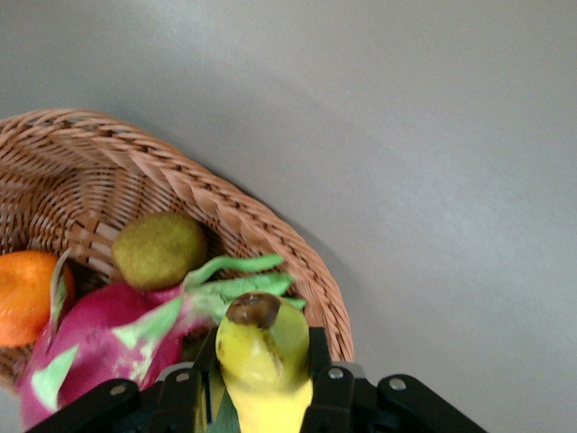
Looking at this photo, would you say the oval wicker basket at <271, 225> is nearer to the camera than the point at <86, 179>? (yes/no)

yes

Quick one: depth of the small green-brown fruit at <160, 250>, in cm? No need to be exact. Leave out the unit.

25

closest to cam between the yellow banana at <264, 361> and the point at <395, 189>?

yellow banana at <264, 361>

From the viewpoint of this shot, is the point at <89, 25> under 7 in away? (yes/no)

no

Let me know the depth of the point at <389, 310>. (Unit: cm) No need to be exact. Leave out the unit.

31

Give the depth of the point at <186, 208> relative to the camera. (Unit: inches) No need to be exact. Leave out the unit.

12

